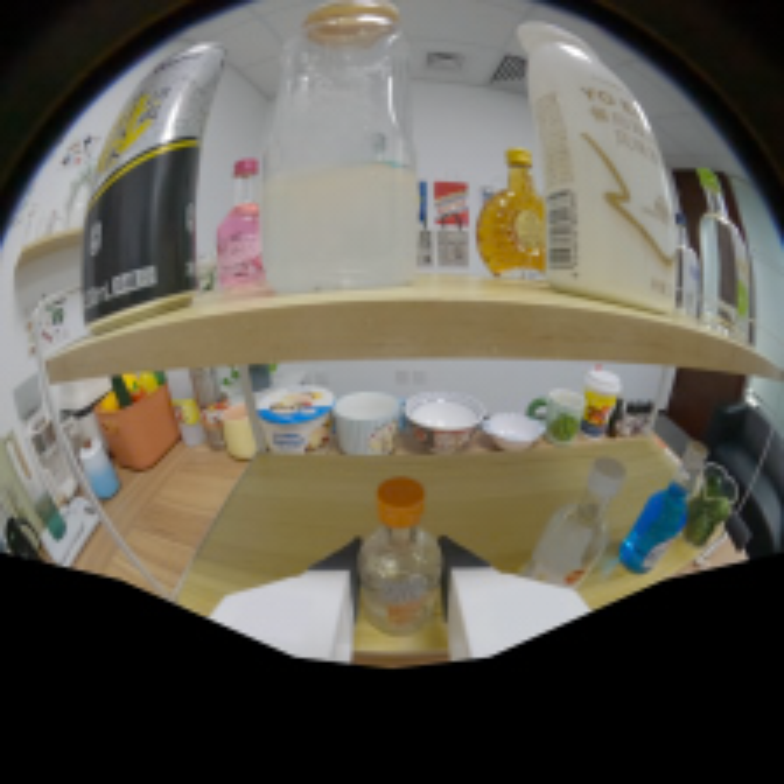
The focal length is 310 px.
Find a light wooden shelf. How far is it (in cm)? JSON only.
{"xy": [404, 323], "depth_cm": 5.1}
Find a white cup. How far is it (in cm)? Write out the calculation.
Pixel: (369, 421)
Edge pixels: (334, 423), (397, 423)
Size in pixels = 397 - 334 = 63 px
Actual size: about 10.8 cm
Distance = focal length * actual size / size in pixels = 310 * 10.8 / 63 = 53.1 cm
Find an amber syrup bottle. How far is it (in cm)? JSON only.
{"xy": [512, 218], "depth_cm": 15.3}
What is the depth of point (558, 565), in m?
0.12
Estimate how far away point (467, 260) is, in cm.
170.3
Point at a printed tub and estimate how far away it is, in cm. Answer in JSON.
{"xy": [295, 421], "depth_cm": 48.5}
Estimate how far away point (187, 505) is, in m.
0.41
